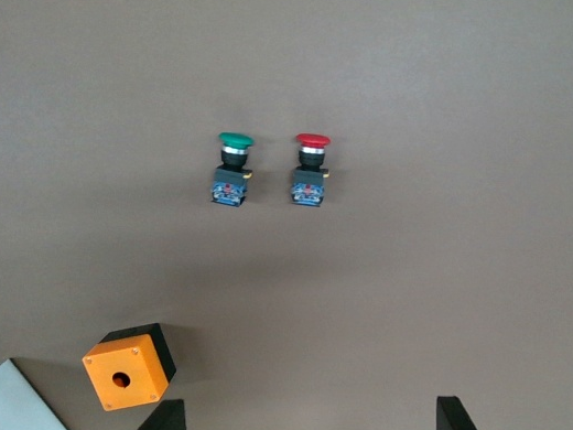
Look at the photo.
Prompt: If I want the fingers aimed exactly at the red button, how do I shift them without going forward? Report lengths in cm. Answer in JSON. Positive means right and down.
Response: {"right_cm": -2, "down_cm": -14}

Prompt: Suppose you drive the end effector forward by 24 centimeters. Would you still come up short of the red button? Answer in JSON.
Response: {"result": true}

